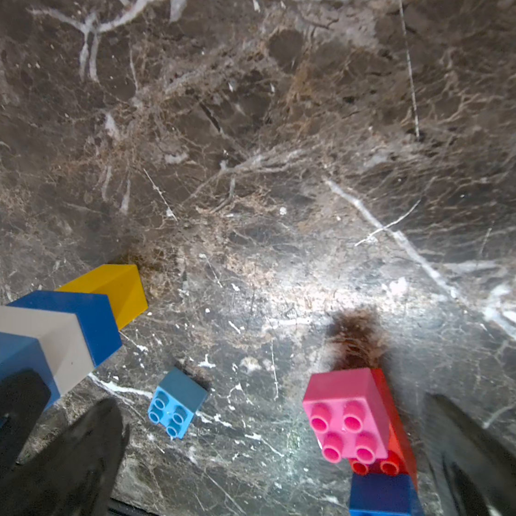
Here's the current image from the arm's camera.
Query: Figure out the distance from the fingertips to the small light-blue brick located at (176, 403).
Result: 15.1 centimeters.
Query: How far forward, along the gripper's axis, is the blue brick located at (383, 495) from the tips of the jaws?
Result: 2.6 centimeters.
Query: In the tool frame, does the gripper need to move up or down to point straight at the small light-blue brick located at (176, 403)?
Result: Down.
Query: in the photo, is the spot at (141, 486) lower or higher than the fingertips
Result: Lower.
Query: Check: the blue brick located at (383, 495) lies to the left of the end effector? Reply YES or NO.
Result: NO.
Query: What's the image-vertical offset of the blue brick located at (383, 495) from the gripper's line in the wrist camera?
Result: Down by 9.5 centimeters.
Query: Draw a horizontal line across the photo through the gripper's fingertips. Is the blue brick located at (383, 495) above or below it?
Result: Below.
